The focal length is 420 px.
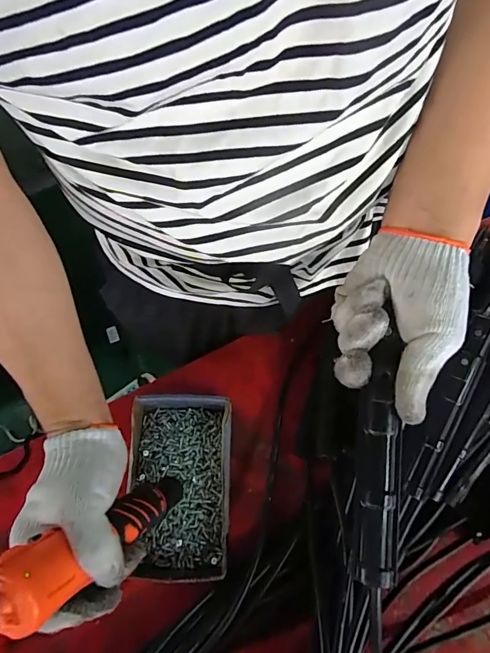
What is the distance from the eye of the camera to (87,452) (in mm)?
336

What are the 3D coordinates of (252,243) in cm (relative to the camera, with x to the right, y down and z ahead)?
(0.5, -6.2, 31.1)

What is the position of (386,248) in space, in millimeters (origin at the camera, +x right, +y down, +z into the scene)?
(108, -59, 319)

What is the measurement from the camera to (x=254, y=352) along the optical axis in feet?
2.025

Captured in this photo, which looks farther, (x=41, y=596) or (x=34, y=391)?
(x=34, y=391)

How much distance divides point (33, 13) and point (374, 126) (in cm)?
20.2

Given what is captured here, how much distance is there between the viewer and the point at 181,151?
0.249 m

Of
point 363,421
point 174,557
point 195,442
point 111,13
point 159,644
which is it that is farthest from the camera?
point 195,442

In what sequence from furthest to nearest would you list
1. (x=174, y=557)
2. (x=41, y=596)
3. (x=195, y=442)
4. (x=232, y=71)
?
(x=195, y=442) > (x=174, y=557) > (x=41, y=596) > (x=232, y=71)

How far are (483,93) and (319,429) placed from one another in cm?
37.5

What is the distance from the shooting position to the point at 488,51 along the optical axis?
28.9 centimetres

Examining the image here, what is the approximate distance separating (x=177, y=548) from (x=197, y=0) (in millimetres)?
513

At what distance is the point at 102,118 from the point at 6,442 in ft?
4.266

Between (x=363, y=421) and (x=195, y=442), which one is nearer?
(x=363, y=421)

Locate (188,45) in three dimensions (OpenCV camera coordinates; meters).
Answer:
(-0.026, -0.128, 0.189)

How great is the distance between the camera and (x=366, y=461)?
0.317 m

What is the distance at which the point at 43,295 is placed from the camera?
0.357m

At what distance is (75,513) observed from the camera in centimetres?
30.1

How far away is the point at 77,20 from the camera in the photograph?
17.2 cm

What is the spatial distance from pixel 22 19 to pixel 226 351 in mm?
485

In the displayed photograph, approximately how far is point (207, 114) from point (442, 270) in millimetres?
189

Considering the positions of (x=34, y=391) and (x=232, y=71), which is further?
(x=34, y=391)

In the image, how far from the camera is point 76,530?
0.974 ft
